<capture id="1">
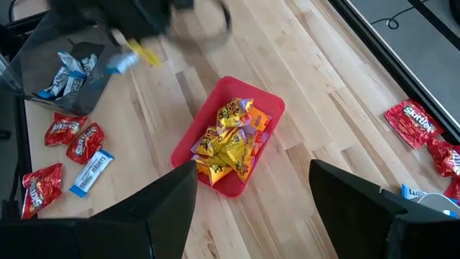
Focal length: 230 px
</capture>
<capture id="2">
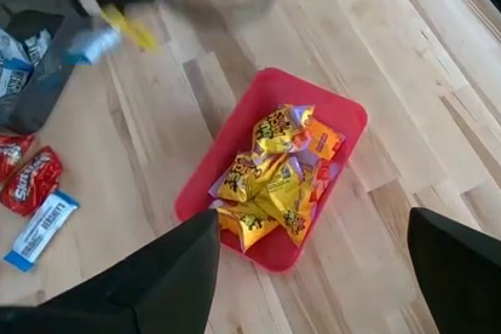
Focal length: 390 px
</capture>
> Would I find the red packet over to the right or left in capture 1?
Left.
